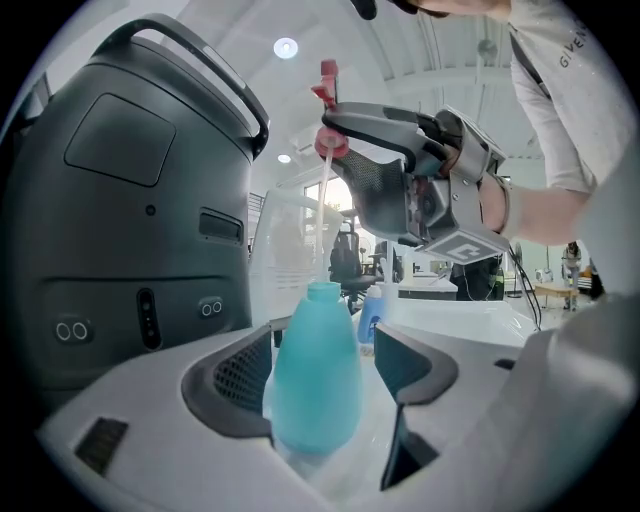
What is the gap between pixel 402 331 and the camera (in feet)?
0.231

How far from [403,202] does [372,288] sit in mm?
184

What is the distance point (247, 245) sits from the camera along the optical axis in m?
0.375

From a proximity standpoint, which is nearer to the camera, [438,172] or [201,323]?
[438,172]

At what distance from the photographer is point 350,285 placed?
4.565 feet

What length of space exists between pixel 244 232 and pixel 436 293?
114.0cm

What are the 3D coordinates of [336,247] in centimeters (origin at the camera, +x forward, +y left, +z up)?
(175.2, -16.6, 7.7)

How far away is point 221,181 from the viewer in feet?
0.868

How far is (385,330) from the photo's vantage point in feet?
0.253

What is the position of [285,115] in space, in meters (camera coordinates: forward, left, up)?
(3.611, 1.129, 4.269)

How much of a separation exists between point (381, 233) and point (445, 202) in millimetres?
67

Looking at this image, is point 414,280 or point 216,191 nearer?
point 216,191

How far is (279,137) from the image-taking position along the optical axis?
439.1 centimetres

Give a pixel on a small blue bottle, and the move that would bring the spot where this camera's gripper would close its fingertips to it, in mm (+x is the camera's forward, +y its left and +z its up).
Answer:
(372, 319), offset (153, -86, -70)

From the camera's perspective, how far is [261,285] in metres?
0.533

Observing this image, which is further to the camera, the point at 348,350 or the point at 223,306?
the point at 223,306

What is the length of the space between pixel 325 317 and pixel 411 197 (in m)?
0.143

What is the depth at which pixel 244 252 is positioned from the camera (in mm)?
352
